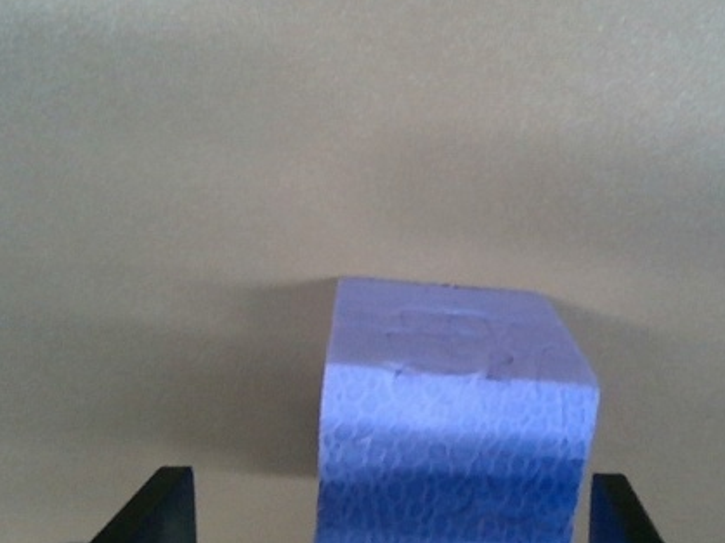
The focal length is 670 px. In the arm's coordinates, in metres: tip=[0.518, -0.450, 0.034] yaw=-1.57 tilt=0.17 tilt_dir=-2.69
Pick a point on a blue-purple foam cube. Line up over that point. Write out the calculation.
Blue-purple foam cube: pixel (457, 451)
Going straight down, the gripper lands at: (393, 506)
Error right in the image ≈ 0.013 m
Error up in the image ≈ 0.026 m
Image right, in the arm's axes = (cos(yaw), sin(yaw)) = (cos(-1.57), sin(-1.57)) = (0.001, -1.000)
Image up, in the arm's axes = (-sin(yaw), cos(yaw)) = (1.000, 0.001)
Move = error right · image right + error up · image up = 0.013 · (0.001, -1.000) + 0.026 · (1.000, 0.001) = (0.026, -0.013) m
Goal = tip + move = (0.518, -0.450) + (0.026, -0.013) = (0.544, -0.463) m
Distance to move = √(0.026² + (-0.013)²) = 0.029 m
Already lined up (within 0.02 m)? 0.029 ≥ 0.02, so no
